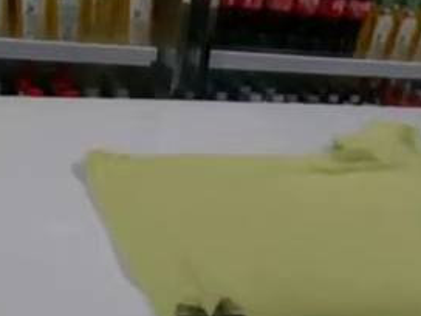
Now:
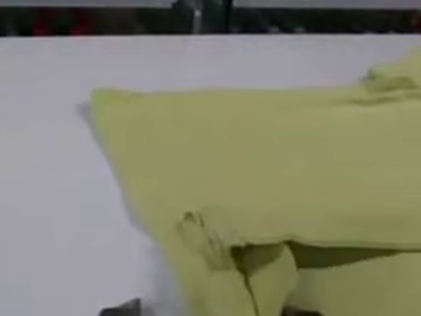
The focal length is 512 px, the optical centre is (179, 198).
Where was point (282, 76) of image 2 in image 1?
[256, 142]
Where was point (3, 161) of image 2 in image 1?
[4, 217]
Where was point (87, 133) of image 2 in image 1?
[80, 192]
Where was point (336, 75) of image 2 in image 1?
[304, 142]
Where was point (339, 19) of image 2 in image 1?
[306, 81]
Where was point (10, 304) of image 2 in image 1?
out of view
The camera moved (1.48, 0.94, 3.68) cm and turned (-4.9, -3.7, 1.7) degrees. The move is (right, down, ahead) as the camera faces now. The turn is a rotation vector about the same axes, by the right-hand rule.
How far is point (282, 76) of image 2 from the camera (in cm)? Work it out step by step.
Same point in image 1: (256, 142)
Lens distortion: small
Without the rotation = (256, 142) rotated by (4.9, 3.7, -1.7) degrees = (289, 93)
Disparity in y = 93 − 76 = 17 px
Pixels from centre = 93 − 198 = -105 px
Depth = (focal length × move down − pixels from centre × move ahead) / disparity = (512 × 0.94 − (-105) × 3.68) / 17 = (481.28 − (-386.4)) / 17 = 867.68 / 17 = 51.0 cm
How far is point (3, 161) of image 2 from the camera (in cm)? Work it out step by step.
Same point in image 1: (4, 217)
Lens distortion: small
Without the rotation = (4, 217) rotated by (4.9, 3.7, -1.7) degrees = (40, 178)
Disparity in x = 40 − 3 = 37 px
Pixels from centre = 40 − 179 = -139 px
Depth = (focal length × move right − pixels from centre × move ahead) / disparity = (512 × 1.48 − (-139) × 3.68) / 37 = (757.76 − (-511.52)) / 37 = 1269.28 / 37 = 34.3 cm
